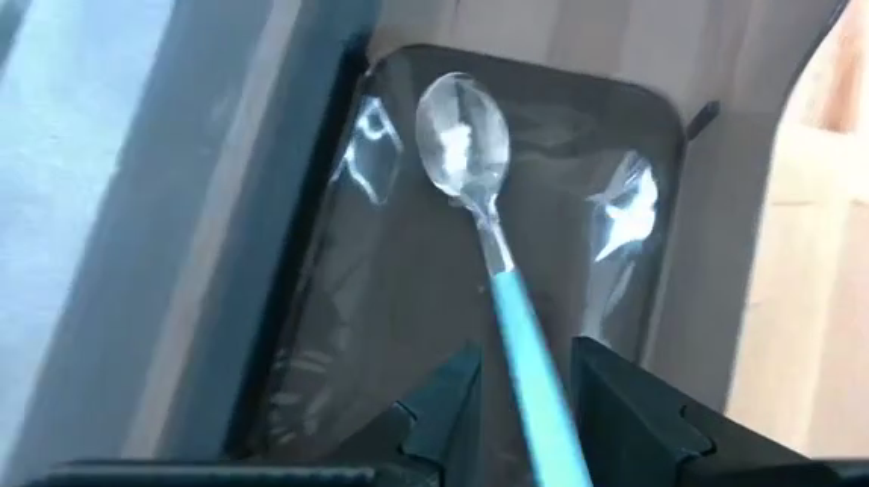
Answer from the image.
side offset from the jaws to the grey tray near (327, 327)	Left by 6.6cm
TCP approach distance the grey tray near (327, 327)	5.6cm
